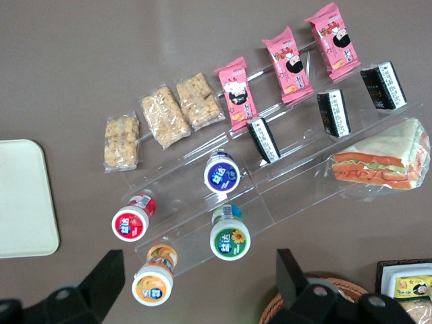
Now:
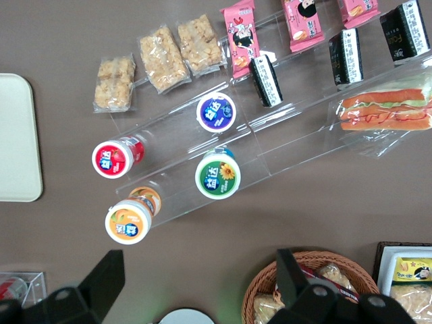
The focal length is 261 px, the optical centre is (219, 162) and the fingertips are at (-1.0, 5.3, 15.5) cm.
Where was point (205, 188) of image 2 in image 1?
[220, 252]
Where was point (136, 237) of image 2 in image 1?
[160, 299]
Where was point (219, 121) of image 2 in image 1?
[225, 184]
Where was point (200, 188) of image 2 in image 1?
[215, 252]
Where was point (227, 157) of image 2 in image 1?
[237, 222]
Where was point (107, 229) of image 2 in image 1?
[134, 294]
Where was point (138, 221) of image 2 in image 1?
[162, 285]
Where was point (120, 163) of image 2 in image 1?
[138, 227]
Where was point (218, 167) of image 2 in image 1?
[230, 233]
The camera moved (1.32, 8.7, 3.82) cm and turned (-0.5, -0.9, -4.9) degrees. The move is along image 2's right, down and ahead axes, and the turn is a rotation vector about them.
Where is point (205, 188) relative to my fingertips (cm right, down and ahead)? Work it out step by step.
In image 1: (220, 252)
Lens distortion: small
Without the rotation = (220, 252) rotated by (0.5, 0.9, 4.9) degrees = (217, 249)
Disparity in y = 249 − 188 = 61 px
Pixels from centre = 249 − 162 = 87 px
Depth = (focal length × move down − pixels from centre × move ahead) / disparity = (261 × 8.7 − 87 × 3.82) / 61 = (2270.7 − 332.34) / 61 = 1938.36 / 61 = 31.8 cm
Right of the camera = (x − centre x) × depth / focal length = (205 − 219) × 31.8 / 261 = -1.7 cm
Down from the camera = (y − centre y) × depth / focal length = (188 − 162) × 31.8 / 261 = 3.2 cm
From the fingertips = (right, down, depth) − fingertips = (-1.7, 3.2, 31.8) − (-1.0, 5.3, 15.5) = (-0.7, -2.1, 16.3) cm
Between the fingers? no
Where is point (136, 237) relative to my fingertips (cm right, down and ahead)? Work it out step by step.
In image 1: (160, 299)
Lens distortion: small
Without the rotation = (160, 299) rotated by (0.5, 0.9, 4.9) degrees = (153, 290)
Disparity in y = 290 − 237 = 53 px
Pixels from centre = 290 − 162 = 128 px
Depth = (focal length × move down − pixels from centre × move ahead) / disparity = (261 × 8.7 − 128 × 3.82) / 53 = (2270.7 − 488.96) / 53 = 1781.74 / 53 = 33.6 cm
Right of the camera = (x − centre x) × depth / focal length = (136 − 219) × 33.6 / 261 = -10.7 cm
Down from the camera = (y − centre y) × depth / focal length = (237 − 162) × 33.6 / 261 = 9.7 cm
From the fingertips = (right, down, depth) − fingertips = (-10.7, 9.7, 33.6) − (-1.0, 5.3, 15.5) = (-9.7, 4.4, 18.1) cm
Between the fingers? no
